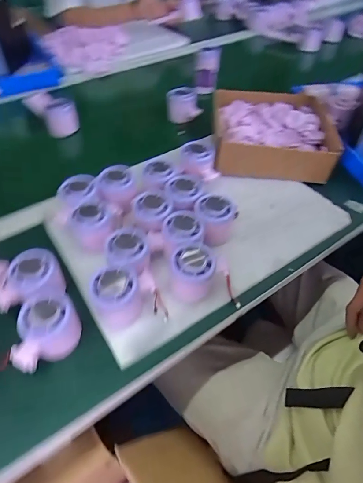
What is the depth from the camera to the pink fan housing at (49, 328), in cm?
36.4
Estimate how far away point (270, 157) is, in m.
0.57
